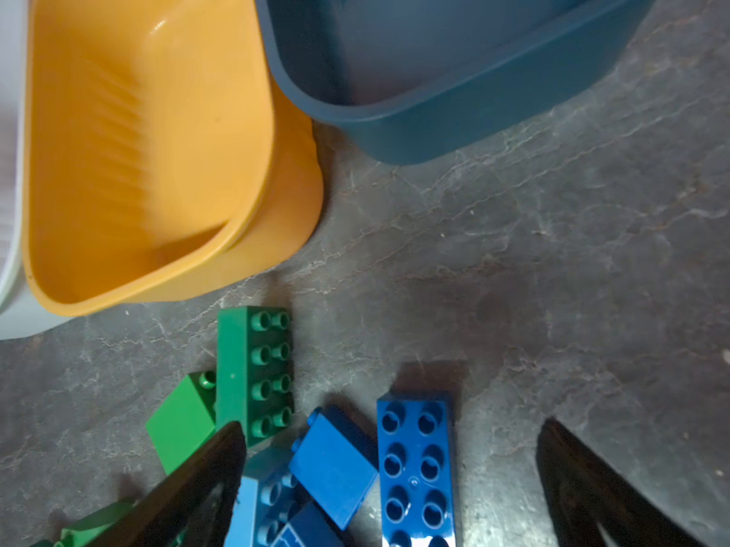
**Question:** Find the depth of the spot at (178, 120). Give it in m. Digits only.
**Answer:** 0.240

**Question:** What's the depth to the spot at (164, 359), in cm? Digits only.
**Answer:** 22.2

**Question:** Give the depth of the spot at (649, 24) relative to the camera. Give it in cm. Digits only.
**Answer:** 13.1

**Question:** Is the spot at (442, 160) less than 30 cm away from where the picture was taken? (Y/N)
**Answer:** Y

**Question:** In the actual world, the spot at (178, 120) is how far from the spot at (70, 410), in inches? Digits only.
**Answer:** 8.7

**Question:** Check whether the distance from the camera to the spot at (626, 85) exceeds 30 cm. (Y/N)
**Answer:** N

